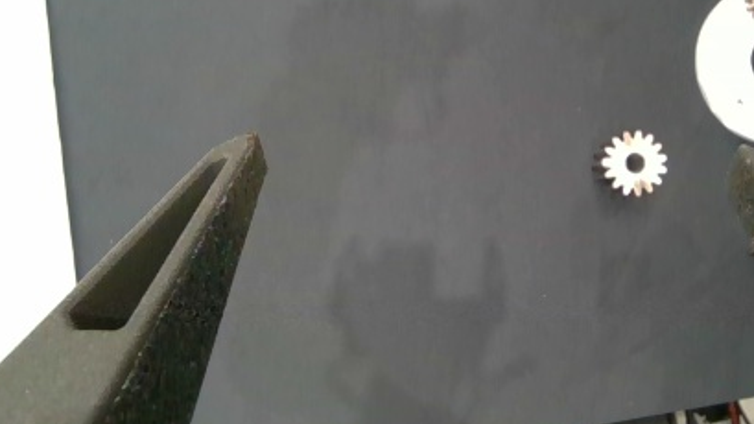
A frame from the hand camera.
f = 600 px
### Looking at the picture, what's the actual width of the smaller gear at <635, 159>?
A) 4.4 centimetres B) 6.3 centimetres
A)

